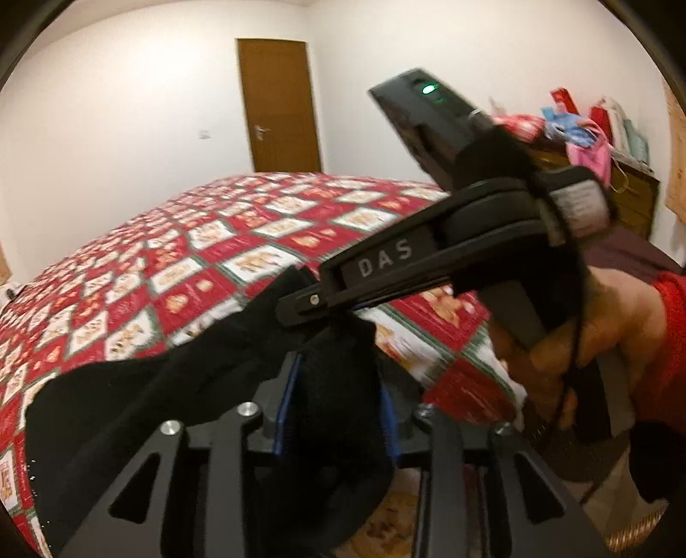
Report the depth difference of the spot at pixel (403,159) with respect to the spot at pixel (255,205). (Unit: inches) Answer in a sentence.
How much farther the spot at pixel (403,159) is than the spot at pixel (255,205) from the camera: 56.7 inches.
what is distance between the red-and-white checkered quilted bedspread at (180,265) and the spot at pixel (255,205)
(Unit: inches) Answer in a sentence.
The vector from the red-and-white checkered quilted bedspread at (180,265) to the spot at pixel (255,205) has a length of 12.2 inches.
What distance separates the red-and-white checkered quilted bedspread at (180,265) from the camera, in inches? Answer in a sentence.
The red-and-white checkered quilted bedspread at (180,265) has a depth from the camera of 14.1 inches.
